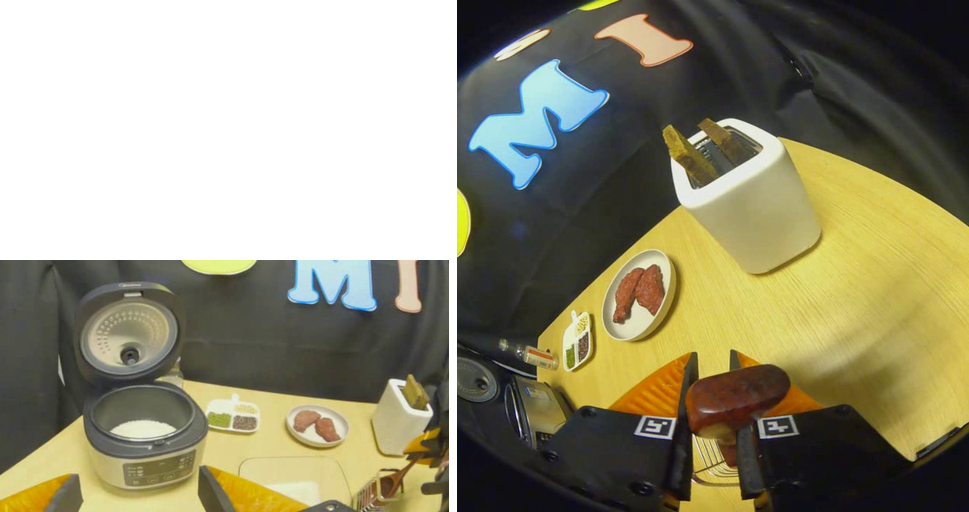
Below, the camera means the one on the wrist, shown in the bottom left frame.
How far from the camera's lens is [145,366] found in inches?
22.13

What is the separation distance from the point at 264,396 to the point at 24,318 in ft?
3.32

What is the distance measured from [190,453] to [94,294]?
1.271ft

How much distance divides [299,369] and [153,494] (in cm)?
74.8

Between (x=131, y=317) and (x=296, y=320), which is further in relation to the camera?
(x=296, y=320)

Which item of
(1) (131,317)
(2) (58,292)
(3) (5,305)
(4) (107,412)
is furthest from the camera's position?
(2) (58,292)

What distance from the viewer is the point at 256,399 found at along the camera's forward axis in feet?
3.04

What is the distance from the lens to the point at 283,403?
92.1 cm

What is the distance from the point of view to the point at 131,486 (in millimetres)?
418

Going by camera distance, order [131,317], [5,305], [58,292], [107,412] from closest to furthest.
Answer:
[131,317] → [107,412] → [5,305] → [58,292]

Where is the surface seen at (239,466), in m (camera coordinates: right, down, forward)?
(0.050, 0.227, 0.598)

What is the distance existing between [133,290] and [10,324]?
0.66m

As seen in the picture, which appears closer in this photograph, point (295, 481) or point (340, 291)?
point (295, 481)

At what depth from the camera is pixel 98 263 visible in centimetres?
78.7

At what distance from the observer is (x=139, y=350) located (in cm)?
53.5

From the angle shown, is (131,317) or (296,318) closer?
(131,317)

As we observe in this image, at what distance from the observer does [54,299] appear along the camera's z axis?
0.80m

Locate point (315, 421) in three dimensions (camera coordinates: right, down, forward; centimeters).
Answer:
(31.3, 13.7, 79.0)

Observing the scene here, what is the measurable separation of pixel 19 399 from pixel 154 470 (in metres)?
0.76

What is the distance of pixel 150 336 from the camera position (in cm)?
52.3

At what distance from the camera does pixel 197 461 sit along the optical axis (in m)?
0.48

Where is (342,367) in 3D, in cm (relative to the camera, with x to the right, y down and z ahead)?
(51.0, -6.8, 95.8)

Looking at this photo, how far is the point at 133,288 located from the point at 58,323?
2.433 feet
